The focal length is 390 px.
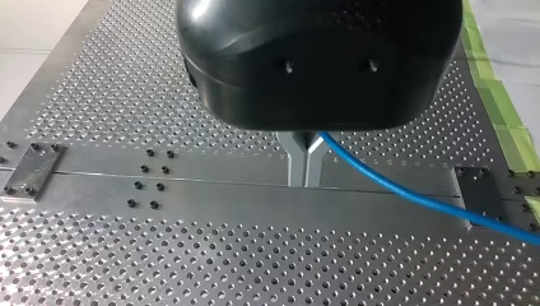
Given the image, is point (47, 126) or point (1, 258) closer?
point (1, 258)

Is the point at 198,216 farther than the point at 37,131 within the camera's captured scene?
No

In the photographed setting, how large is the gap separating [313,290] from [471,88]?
1.549 feet

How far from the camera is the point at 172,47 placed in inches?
29.57

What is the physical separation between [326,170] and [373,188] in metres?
0.071

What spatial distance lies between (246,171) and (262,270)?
15.4 centimetres

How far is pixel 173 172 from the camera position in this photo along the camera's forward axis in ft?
1.825

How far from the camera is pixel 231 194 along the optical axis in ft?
1.748

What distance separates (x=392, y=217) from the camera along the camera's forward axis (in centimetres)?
51.3

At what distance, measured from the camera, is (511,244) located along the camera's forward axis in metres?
0.490

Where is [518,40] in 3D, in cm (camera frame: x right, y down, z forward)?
(50.2, -25.6, 79.5)

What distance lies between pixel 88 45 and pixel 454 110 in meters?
0.682

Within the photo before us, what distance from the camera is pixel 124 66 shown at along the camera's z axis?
0.710 meters

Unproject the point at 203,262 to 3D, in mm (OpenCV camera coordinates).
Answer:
(-86, 117, 469)

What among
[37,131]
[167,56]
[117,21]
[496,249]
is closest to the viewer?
[496,249]

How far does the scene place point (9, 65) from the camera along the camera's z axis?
1810 mm

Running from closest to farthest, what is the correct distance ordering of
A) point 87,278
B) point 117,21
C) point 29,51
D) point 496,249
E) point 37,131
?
point 87,278
point 496,249
point 37,131
point 117,21
point 29,51

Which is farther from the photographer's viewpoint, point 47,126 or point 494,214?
point 47,126

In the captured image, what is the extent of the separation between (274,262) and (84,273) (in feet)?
0.736

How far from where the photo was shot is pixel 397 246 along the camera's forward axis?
486 mm

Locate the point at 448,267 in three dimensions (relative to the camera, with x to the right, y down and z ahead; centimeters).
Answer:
(21.1, 12.3, 46.9)

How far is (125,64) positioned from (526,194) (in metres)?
0.688

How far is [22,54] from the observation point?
1861 millimetres
